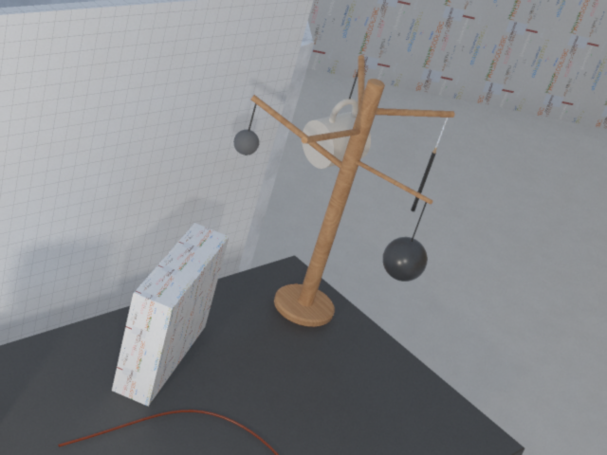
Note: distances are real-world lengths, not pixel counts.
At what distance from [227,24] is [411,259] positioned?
0.463 m

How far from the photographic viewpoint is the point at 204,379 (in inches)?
61.53

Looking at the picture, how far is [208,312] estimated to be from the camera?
164.5cm

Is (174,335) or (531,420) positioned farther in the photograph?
(531,420)

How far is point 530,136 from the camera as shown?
4408 millimetres

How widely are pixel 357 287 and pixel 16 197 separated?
1.695 meters

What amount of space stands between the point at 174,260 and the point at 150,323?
0.111 m

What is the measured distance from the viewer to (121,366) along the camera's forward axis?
1.467m

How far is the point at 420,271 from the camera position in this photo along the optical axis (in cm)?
156.5

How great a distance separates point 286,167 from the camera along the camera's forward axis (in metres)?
3.643

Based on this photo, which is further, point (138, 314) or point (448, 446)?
point (448, 446)

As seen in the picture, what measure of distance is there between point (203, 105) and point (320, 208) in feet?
5.794

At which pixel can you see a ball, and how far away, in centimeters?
(405,259), 155.1 centimeters

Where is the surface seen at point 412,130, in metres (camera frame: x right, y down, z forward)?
(0.420, -0.376, 4.155)

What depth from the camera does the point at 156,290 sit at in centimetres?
142.2

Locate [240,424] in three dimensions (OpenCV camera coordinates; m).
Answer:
(-0.088, 0.274, 1.499)

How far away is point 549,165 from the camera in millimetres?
4213

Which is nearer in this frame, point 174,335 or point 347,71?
point 174,335
